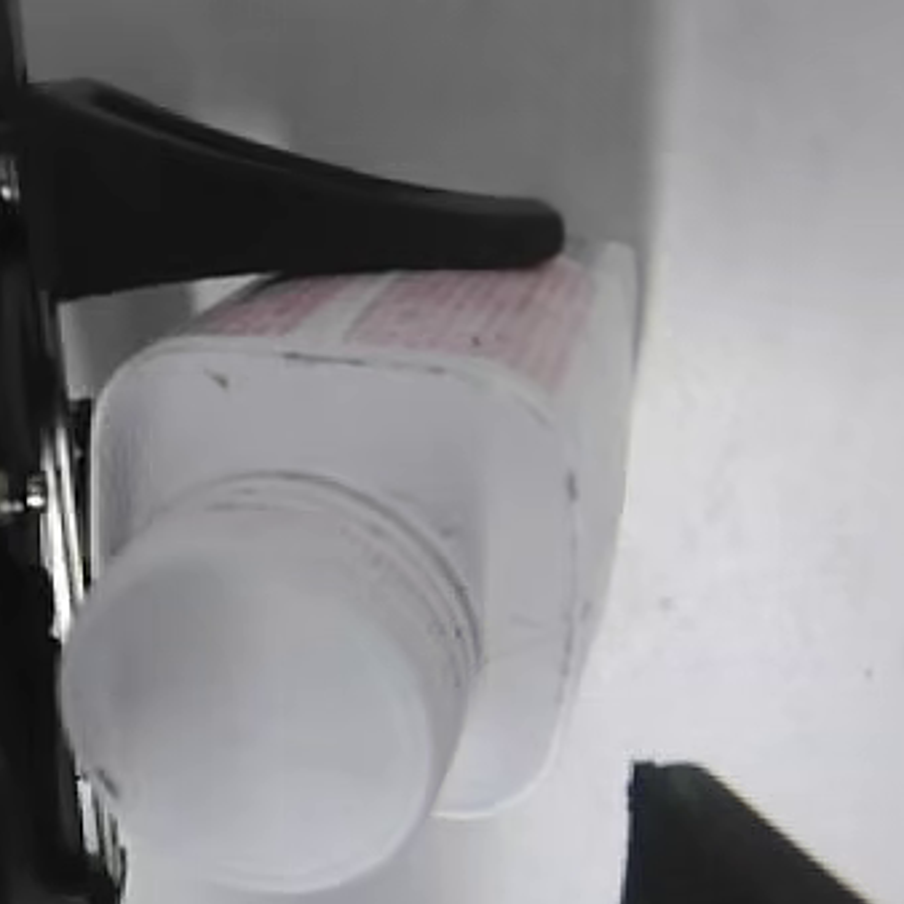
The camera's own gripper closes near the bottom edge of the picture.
Question: Alignment to the bottle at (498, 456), two components please: lateral and vertical. Measure in inches.
Answer: right by 0.8 in and up by 1.2 in

Question: Along the tool's pointing axis, how far past the tip is the bottle? Measure in inches.
Answer: about 1.1 in

Question: Distance from the end of the fingers to the cap, please. Measure in inches.
Answer: about 0.6 in

